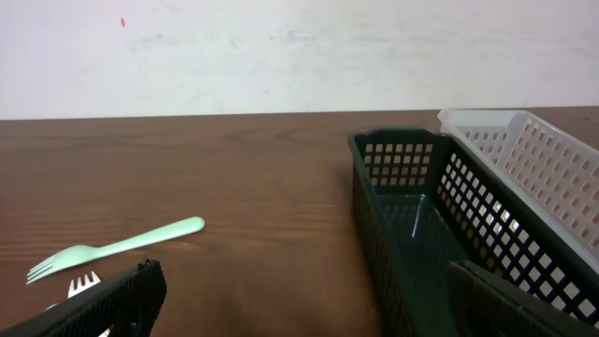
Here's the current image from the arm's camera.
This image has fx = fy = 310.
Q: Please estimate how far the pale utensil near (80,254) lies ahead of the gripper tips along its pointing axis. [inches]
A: approx. 6.1 in
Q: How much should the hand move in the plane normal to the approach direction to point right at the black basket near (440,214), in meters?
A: right 0.165 m, down 0.135 m
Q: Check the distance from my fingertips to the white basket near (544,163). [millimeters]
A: approx. 393 mm
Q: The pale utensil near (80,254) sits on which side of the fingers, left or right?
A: left
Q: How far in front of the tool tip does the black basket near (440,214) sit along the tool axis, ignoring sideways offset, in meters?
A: approx. 0.229 m
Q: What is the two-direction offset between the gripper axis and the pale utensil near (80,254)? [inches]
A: left 8.5 in, down 5.1 in
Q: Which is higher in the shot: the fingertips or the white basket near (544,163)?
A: the white basket near (544,163)
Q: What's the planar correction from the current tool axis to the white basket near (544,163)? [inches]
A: right 11.4 in, down 3.1 in
